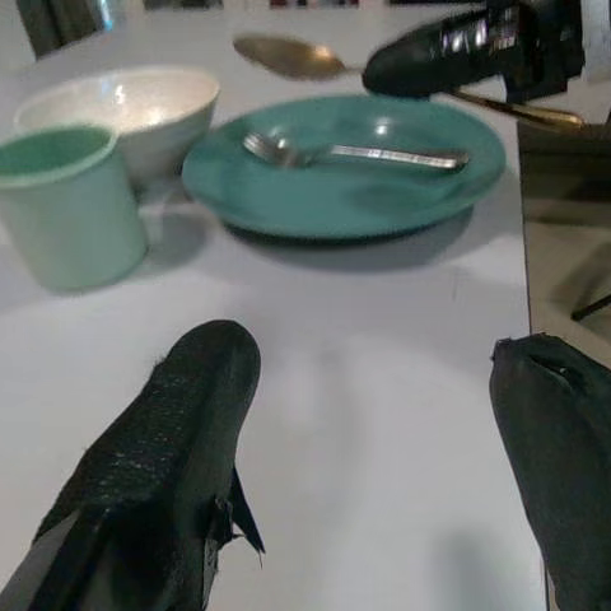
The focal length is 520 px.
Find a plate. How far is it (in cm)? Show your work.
Location: (335, 197)
Edge pixels: (183, 167), (503, 167)
Span in pixels = 503 - 183 = 320 px
Actual span ~ 22.2 cm
Distance from the camera = focal length * actual span / span in pixels = 520 * 22.2 / 320 = 36.1 cm
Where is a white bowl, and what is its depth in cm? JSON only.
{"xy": [157, 107], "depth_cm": 45.9}
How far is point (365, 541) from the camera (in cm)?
19.3
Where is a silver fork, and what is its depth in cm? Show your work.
Location: (276, 152)
Edge pixels: (246, 148), (463, 165)
Span in pixels = sqrt((463 - 246)**2 + (165 - 148)**2) = 218 px
Actual span ~ 17.0 cm
Distance from the camera = focal length * actual span / span in pixels = 520 * 17.0 / 218 = 40.6 cm
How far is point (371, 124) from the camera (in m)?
0.439
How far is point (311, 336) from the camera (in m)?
0.277
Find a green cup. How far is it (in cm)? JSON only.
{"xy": [55, 185], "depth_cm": 27.3}
